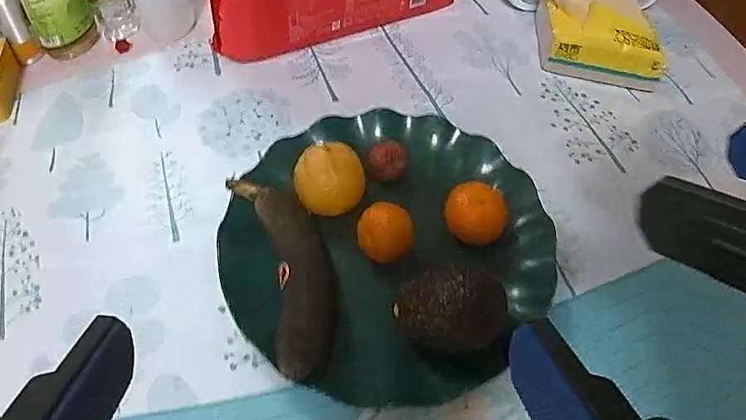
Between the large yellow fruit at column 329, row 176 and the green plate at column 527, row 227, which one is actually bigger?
the green plate
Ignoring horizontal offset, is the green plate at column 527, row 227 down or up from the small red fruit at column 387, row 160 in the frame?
down
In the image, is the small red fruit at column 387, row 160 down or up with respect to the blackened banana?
up
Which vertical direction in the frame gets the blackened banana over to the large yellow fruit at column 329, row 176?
up
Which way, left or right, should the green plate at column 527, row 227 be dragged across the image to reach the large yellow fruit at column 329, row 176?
left
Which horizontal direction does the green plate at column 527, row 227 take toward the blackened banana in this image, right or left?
left
